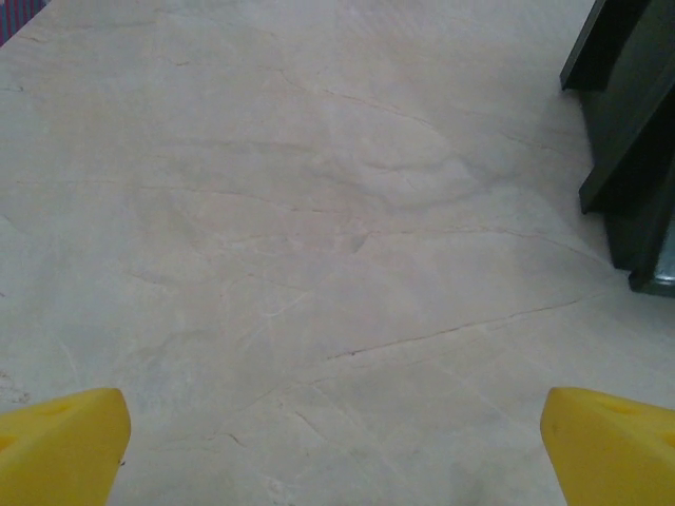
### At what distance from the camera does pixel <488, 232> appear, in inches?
Around 7.0 in.

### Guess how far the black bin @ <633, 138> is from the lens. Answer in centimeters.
14.4 cm from the camera.

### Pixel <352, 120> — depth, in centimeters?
About 22.4 cm from the camera.

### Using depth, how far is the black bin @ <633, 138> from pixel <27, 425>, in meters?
About 0.188 m.

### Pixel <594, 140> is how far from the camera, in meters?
Around 0.197 m.

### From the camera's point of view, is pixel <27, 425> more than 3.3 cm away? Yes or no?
Yes

